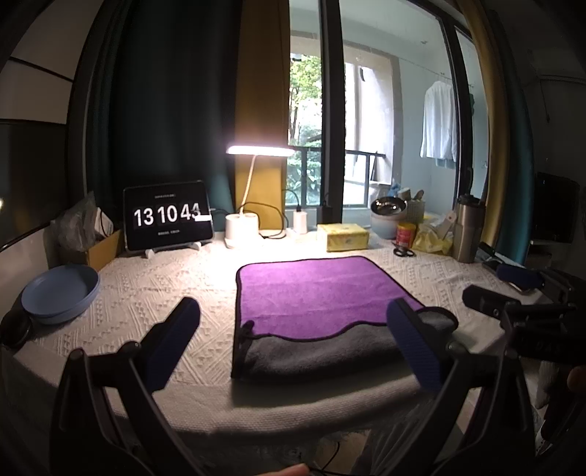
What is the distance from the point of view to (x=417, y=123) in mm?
2076

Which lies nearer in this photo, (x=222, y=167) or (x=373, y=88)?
(x=222, y=167)

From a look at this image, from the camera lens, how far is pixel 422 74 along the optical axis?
1.843 m

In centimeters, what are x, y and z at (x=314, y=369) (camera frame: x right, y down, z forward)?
(2.3, 13.5, 20.0)

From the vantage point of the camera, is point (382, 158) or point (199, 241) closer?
point (199, 241)

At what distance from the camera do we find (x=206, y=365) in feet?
0.707

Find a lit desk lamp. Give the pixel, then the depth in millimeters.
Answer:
(240, 234), 607 millimeters

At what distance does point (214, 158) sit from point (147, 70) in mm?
378

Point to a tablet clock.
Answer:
(167, 216)

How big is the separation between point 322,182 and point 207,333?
705 millimetres

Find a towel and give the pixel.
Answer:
(322, 293)

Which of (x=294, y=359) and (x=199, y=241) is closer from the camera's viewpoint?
(x=294, y=359)

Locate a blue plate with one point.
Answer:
(60, 293)

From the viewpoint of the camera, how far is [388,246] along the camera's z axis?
0.600 metres

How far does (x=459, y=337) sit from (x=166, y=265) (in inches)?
22.70

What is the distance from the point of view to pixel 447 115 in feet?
4.546

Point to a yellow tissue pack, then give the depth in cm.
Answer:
(342, 237), 56.0 cm

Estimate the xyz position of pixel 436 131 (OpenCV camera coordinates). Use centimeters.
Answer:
(133.1, -96.7, 156.8)

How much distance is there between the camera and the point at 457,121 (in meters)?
0.892

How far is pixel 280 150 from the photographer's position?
47.3 cm

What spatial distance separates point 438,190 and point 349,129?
1.505 m

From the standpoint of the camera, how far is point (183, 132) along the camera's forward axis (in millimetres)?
537
